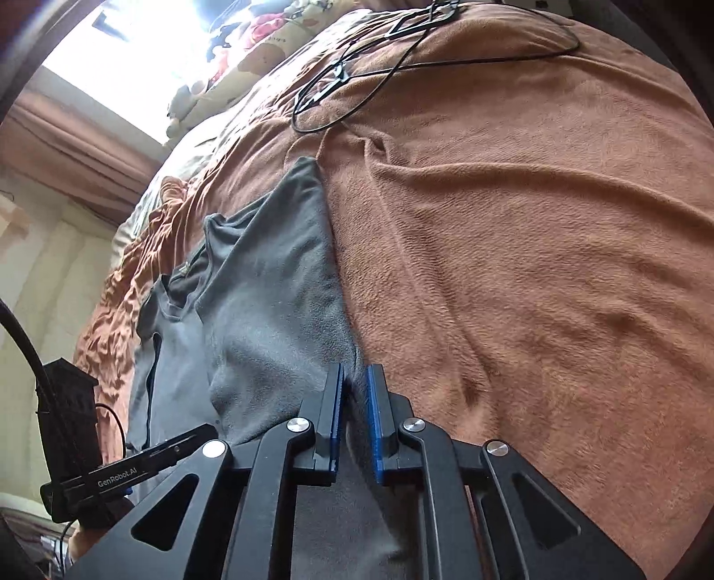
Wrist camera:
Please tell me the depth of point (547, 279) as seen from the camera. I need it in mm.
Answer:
Approximately 111 mm.
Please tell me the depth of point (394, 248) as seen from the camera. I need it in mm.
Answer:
Approximately 166 mm.
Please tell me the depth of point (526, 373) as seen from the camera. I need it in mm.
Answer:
Approximately 105 mm.
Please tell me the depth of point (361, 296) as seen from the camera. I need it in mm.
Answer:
Approximately 167 mm.
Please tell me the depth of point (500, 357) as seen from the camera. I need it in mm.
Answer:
Approximately 113 mm.
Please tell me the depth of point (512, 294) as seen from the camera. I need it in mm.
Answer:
Approximately 119 mm.
